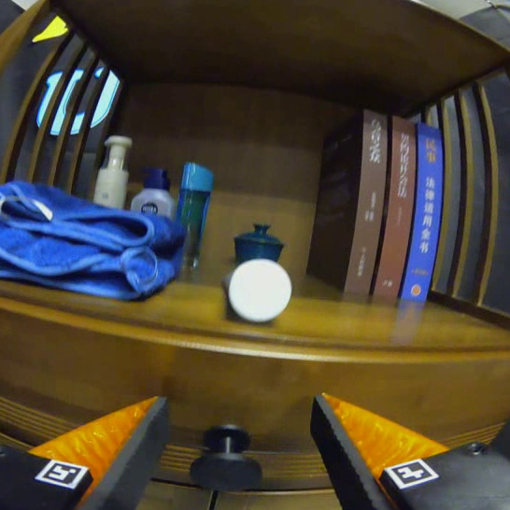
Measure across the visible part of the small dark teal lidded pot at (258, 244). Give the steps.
Real size ≈ 5.9 cm
Edge pixels: (235, 246), (280, 241)
Apparent size = √((280 - 235)² + (246 - 241)²) = 45 px
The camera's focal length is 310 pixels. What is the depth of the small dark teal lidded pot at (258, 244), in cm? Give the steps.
Depth = focal length · real size / apparent size = 310 · 5.9 / 45 = 40.6 cm
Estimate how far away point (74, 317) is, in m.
0.147
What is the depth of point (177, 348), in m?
0.138
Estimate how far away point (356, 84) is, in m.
0.369
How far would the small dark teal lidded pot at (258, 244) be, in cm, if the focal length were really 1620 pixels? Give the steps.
Depth = focal length · real size / apparent size = 1620 · 5.9 / 45 = 212.4 cm
